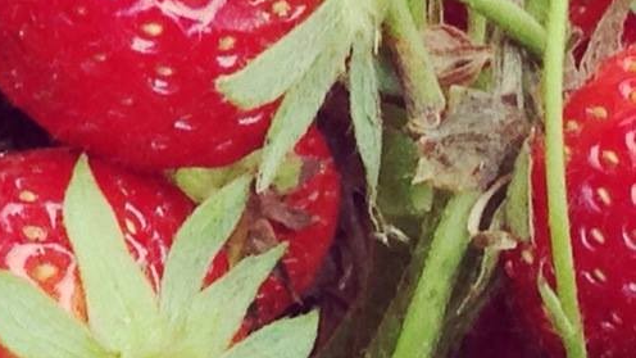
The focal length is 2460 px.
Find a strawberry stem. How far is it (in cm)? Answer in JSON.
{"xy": [558, 180], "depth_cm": 17.0}
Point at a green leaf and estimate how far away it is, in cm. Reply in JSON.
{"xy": [107, 270], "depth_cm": 18.0}
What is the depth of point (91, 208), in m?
0.182
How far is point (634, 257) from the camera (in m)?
0.195
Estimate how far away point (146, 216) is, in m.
0.190
